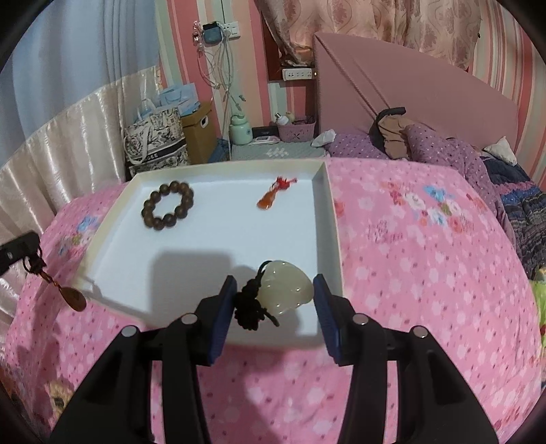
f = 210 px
What's the camera's distance to the point at (175,305)? Give it in millimetres.
It's 196 millimeters away.
How much distance separates the camera from the point at (328,396)? Give it in millimetres.
Estimated at 129 millimeters.
Find the real distance, not the image one, between the point at (331,387) and the point at (148,133). Give it in millimetres.
Close to 847 millimeters.
